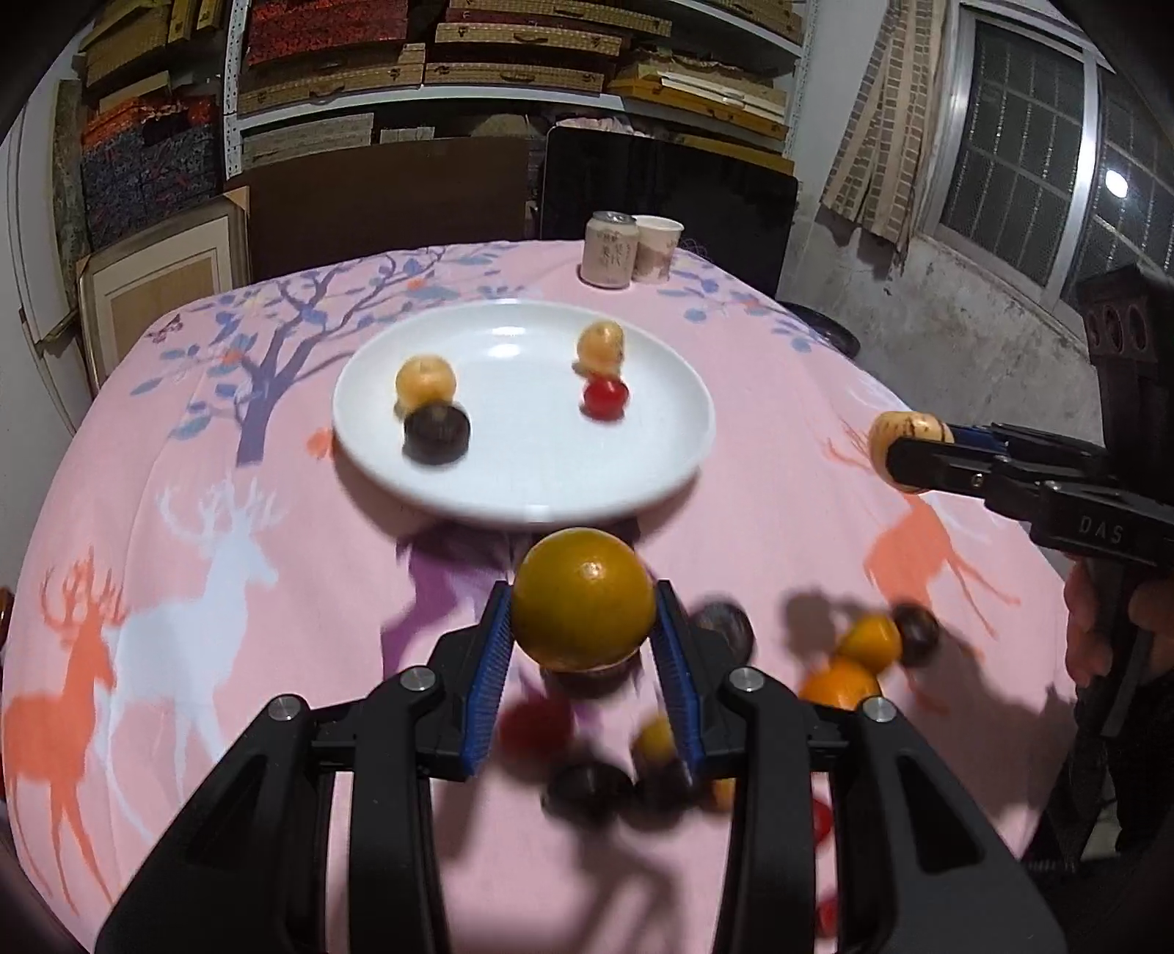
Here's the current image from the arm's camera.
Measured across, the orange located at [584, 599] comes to 1.4 inches.
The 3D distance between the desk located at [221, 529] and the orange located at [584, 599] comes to 9.7 inches.
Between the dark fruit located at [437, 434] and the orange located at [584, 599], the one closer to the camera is the orange.
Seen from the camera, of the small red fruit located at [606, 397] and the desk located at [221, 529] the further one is the small red fruit.
